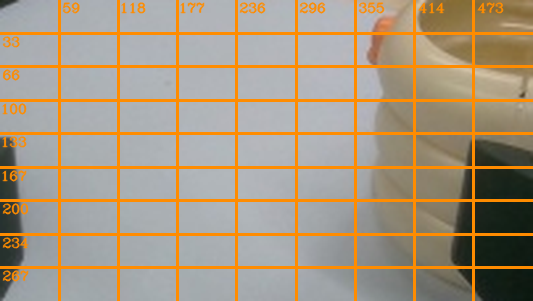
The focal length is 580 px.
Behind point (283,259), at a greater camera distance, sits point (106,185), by 4.5 centimeters.
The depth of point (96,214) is 29.2 centimeters.
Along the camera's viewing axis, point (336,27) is 42.4 centimeters out.
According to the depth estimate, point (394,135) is 23.2 centimeters from the camera.
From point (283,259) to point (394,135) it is 7.6 centimeters.
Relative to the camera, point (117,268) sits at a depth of 26.4 centimeters.
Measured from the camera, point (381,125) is 24.0 centimeters away.
